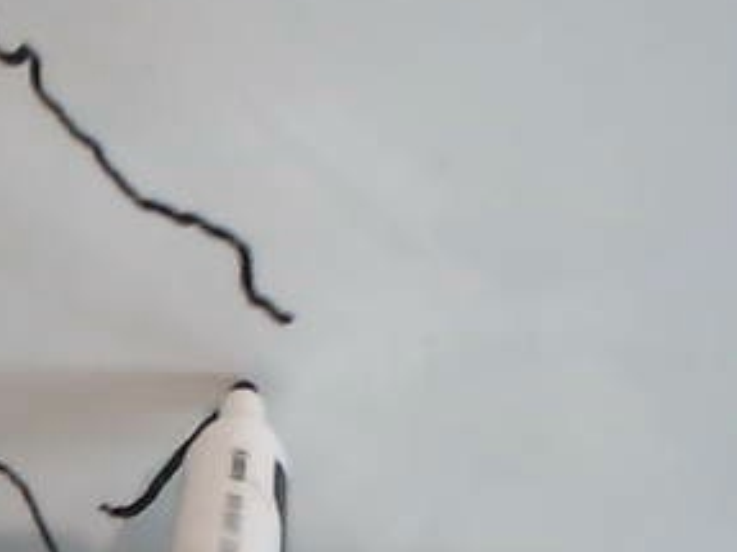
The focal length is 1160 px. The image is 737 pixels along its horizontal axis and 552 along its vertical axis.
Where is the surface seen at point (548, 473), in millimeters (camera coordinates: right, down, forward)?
(25, 28, 168)

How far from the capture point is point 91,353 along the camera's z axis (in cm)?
19.8

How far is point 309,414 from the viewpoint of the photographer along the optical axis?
7.17 inches

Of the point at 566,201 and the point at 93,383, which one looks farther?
the point at 93,383

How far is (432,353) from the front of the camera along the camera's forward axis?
0.559 feet

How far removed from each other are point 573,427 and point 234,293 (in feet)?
0.184

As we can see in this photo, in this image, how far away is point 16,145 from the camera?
19.4 cm

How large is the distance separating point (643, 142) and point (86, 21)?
0.289 feet

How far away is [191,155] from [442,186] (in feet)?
0.137

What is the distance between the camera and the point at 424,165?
0.539ft

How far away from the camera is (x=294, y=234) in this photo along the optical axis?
6.92 inches

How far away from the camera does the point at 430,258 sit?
167mm

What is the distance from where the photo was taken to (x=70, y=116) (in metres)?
0.188

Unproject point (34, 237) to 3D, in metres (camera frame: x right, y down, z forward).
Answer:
(-0.057, -0.007, 0.197)

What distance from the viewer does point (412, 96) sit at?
0.534 ft

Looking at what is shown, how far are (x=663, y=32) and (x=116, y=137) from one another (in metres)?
0.086

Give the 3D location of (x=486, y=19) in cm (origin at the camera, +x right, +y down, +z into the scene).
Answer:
(1.5, -3.4, 15.6)

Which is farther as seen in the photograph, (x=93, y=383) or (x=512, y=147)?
(x=93, y=383)

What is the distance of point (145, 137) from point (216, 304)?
0.029 metres

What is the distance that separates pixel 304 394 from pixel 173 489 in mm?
34
